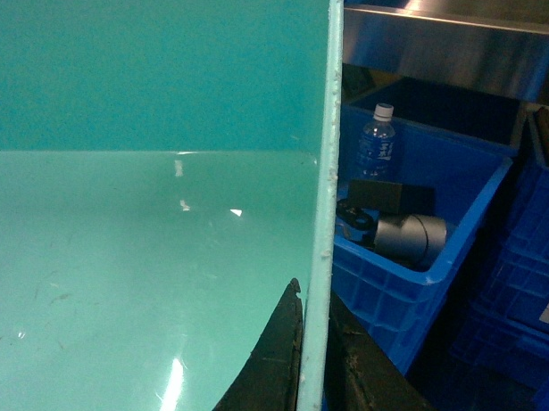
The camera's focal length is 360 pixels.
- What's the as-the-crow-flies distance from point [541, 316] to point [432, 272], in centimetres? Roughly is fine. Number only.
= 49
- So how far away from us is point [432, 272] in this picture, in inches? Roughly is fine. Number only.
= 13
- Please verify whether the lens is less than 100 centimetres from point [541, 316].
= Yes.
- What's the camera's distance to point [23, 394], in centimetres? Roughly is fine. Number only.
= 16
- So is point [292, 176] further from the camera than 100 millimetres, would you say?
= Yes.
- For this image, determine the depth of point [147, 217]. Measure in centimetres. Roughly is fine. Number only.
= 19
